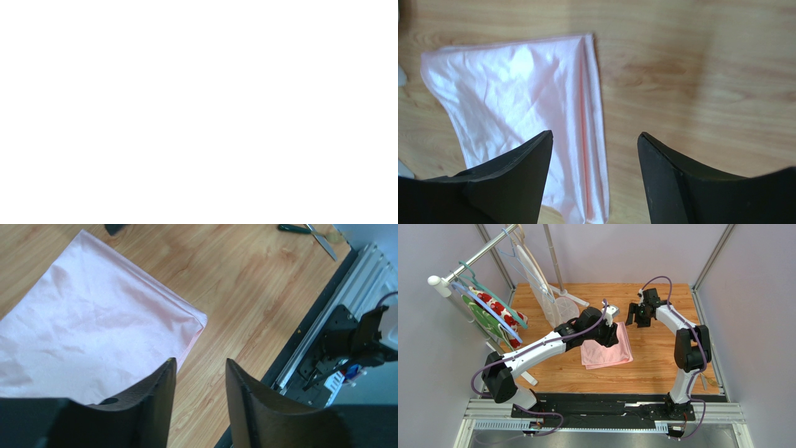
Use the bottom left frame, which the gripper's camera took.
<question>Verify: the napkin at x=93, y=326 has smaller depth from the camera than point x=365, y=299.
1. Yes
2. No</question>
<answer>1. Yes</answer>
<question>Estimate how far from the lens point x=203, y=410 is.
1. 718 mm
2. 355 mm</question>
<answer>2. 355 mm</answer>
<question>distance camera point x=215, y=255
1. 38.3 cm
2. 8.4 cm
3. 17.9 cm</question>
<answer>1. 38.3 cm</answer>
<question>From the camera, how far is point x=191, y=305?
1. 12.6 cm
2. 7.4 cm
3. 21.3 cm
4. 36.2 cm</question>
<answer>4. 36.2 cm</answer>
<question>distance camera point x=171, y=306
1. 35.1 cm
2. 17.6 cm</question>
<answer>1. 35.1 cm</answer>
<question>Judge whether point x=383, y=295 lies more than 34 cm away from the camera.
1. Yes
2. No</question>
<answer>1. Yes</answer>
